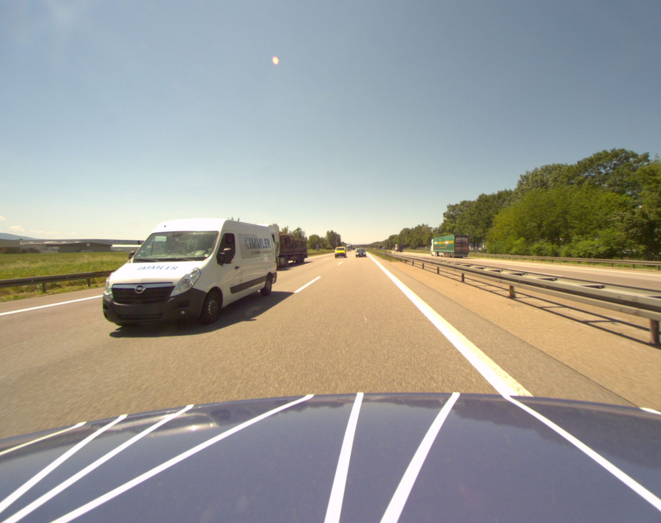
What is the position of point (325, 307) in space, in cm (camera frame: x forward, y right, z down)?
(818, -11, 131)

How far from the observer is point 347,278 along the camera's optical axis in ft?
51.4

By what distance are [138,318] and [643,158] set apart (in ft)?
198

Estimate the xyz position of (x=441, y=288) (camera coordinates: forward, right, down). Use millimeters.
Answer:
(10686, 4360, 1050)

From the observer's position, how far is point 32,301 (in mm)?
12324

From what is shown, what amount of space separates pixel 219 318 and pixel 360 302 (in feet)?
12.7

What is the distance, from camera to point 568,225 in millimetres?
34770

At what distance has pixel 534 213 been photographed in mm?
38943

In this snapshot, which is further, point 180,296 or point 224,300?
point 224,300

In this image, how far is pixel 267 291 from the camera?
32.8ft

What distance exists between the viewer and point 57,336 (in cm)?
680

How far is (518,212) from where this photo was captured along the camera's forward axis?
43.4 meters

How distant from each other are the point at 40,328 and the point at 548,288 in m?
12.2

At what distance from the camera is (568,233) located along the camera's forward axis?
34.3 meters

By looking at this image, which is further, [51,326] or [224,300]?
[51,326]

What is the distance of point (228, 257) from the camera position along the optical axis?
6.85 meters

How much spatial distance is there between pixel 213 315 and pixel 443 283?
30.8 ft

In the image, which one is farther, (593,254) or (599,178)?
(599,178)

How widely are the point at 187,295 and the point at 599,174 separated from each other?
5837 centimetres

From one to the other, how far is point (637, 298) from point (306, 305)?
10494 millimetres

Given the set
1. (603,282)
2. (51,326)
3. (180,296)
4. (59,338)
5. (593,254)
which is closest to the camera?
(180,296)

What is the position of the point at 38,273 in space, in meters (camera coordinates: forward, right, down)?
(16.77, -15.27, 0.59)

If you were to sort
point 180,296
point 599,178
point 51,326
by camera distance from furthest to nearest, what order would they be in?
point 599,178, point 51,326, point 180,296
